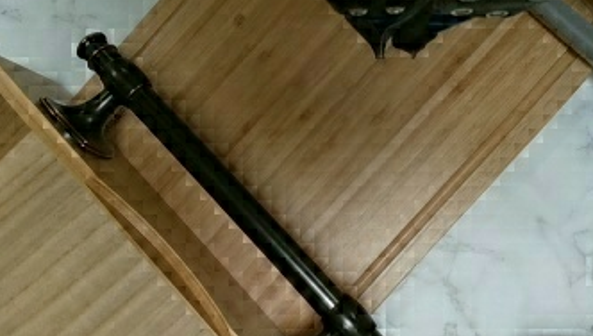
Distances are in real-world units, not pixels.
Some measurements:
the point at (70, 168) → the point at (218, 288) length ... 5.0 inches
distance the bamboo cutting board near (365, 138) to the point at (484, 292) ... 5.9 inches
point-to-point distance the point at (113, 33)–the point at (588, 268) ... 16.7 inches
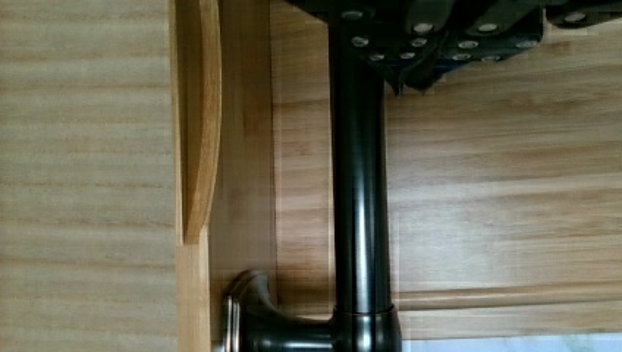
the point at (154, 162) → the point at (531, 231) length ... 7.9 inches
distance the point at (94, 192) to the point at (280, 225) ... 4.3 inches
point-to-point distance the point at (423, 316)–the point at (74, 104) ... 8.8 inches
